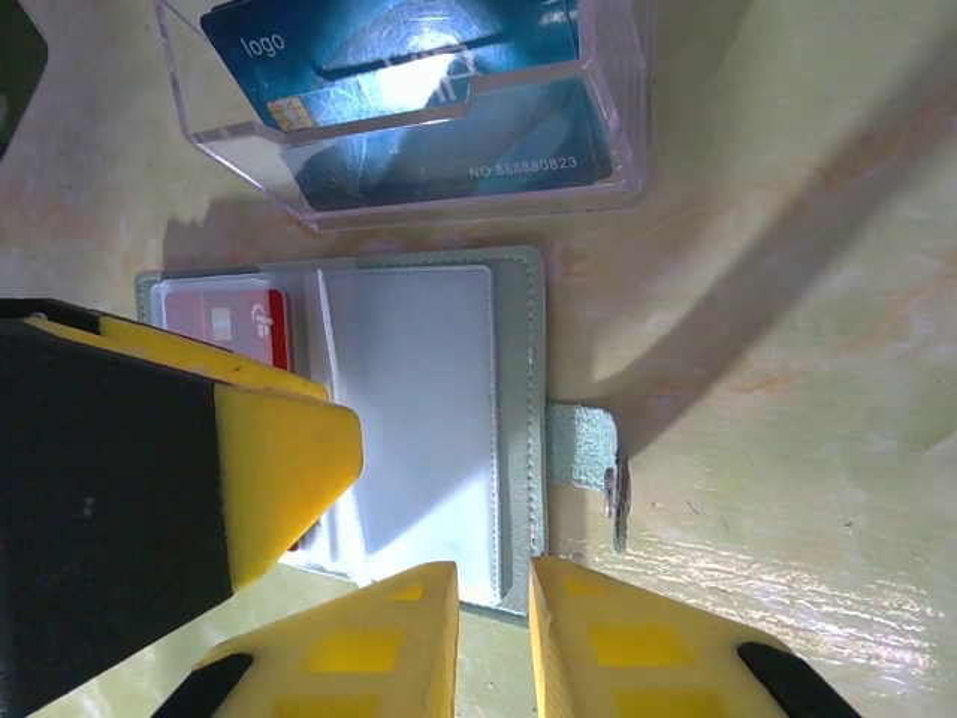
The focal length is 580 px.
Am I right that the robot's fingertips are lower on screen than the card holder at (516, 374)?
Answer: yes
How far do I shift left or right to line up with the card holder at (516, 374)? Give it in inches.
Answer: 0.3 right
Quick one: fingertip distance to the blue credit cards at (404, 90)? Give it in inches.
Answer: 4.2
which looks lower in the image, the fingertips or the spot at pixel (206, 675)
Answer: the spot at pixel (206, 675)
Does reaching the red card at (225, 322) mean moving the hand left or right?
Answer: left
